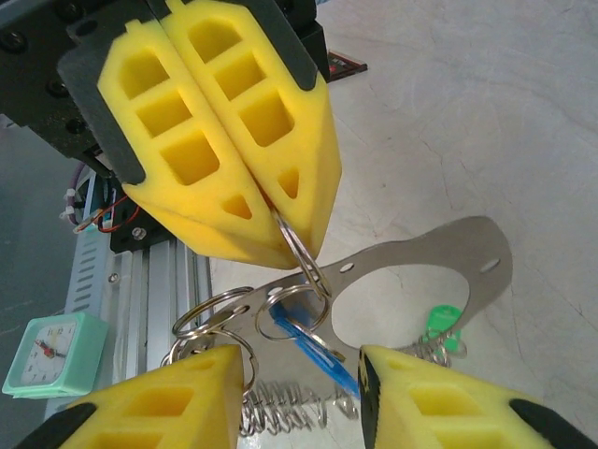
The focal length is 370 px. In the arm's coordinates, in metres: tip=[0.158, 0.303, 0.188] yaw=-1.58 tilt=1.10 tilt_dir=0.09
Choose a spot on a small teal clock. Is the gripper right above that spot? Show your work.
Small teal clock: pixel (59, 353)
Where the gripper would land: (358, 439)
Gap right in the image ≈ -0.230 m
Gap up in the image ≈ 0.065 m
Image right, in the arm's axes = (cos(yaw), sin(yaw)) = (cos(-1.58), sin(-1.58)) = (-0.009, -1.000)
Image up, in the arm's axes = (-sin(yaw), cos(yaw)) = (1.000, -0.009)
Move = gap right × image right + gap up × image up = -0.230 × (-0.009, -1.000) + 0.065 × (1.000, -0.009) = (0.067, 0.229) m
Target = tip + move = (0.158, 0.303) + (0.067, 0.229) = (0.225, 0.532) m
Length of the move = √(0.067² + 0.229²) = 0.239 m
Lined up (within 0.02 m)? 0.239 ≥ 0.02, so no
